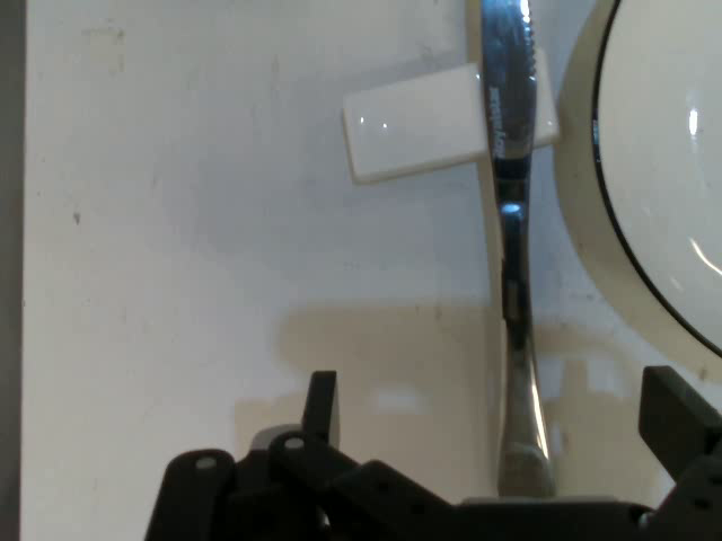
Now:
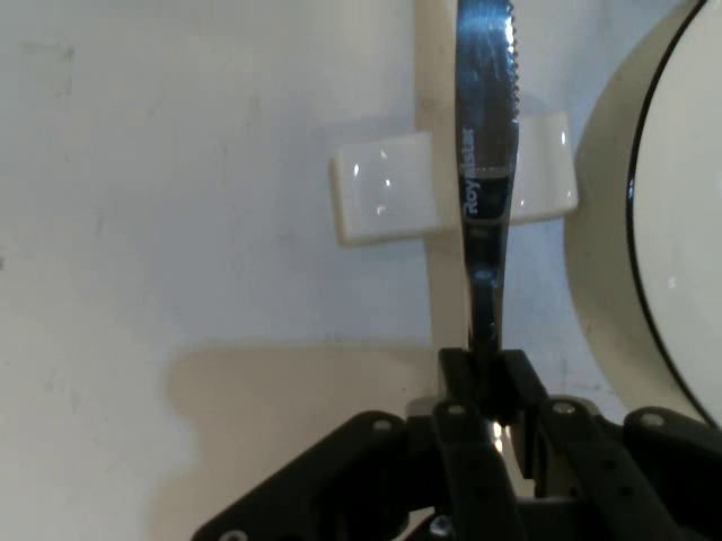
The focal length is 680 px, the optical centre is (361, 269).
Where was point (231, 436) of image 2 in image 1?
[275, 353]
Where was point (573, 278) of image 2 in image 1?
[564, 200]
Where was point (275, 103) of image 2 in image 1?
[293, 62]
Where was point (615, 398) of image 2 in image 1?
[607, 305]
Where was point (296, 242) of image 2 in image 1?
[317, 184]
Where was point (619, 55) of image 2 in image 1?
out of view
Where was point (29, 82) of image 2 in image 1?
[89, 62]
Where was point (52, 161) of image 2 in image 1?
[113, 129]
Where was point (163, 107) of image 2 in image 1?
[198, 74]
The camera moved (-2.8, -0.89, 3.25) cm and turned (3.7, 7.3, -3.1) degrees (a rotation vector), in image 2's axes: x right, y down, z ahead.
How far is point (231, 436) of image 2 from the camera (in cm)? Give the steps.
Match in image 1: (275, 353)
Lens distortion: small
With the camera's turn undone = (275, 353) rotated by (-3.7, -7.3, 3.1) degrees = (178, 393)
Parallax in x = 178 - 231 = -53 px
Pixels from centre = 178 - 361 = -183 px
Depth = (focal length * move right - pixels from centre * move ahead) / parallax = (680 * (-2.8) - (-183) * 3.25) / (-53) = (-1904 - (-594.75)) / (-53) = -1309.25 / (-53) = 24.7 cm
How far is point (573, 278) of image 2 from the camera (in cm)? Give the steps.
Match in image 1: (564, 200)
Lens distortion: small
With the camera's turn undone = (564, 200) rotated by (-3.7, -7.3, 3.1) degrees = (474, 254)
Parallax in x = 474 - 573 = -99 px
Pixels from centre = 474 - 361 = 113 px
Depth = (focal length * move right - pixels from centre * move ahead) / parallax = (680 * (-2.8) - 113 * 3.25) / (-99) = (-1904 - 367.25) / (-99) = -2271.25 / (-99) = 22.9 cm
